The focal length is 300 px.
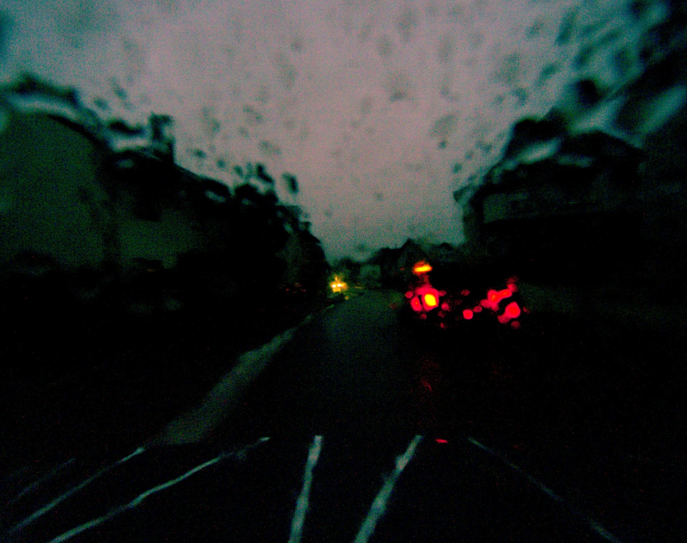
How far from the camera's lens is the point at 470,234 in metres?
26.5

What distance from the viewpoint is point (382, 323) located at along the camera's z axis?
12424 mm

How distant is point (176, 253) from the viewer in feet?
39.8

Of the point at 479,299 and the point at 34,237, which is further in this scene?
the point at 34,237

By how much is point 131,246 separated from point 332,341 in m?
7.65

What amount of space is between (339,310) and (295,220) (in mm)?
20443

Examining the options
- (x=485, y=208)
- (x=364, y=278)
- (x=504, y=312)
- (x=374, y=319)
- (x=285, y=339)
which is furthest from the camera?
(x=364, y=278)

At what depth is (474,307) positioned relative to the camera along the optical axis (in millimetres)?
6729

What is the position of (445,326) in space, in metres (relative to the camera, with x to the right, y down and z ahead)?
(2.24, 1.24, 6.73)

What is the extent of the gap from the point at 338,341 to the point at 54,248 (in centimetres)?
950

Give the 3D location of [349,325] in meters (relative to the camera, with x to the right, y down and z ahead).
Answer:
(0.23, 2.28, 12.17)

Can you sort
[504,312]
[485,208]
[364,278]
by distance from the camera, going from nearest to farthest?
[504,312], [485,208], [364,278]

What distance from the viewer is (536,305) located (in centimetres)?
1188

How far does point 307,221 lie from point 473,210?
27853 millimetres

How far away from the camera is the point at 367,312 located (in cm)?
1701

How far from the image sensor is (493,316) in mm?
6665

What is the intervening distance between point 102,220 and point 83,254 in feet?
4.08

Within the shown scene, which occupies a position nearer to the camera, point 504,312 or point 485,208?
point 504,312

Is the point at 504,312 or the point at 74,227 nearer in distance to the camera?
the point at 504,312

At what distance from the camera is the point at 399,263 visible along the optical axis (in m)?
58.6

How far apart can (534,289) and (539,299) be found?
52cm

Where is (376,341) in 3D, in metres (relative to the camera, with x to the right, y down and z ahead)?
(0.96, 2.08, 8.66)

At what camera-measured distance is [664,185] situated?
11153mm
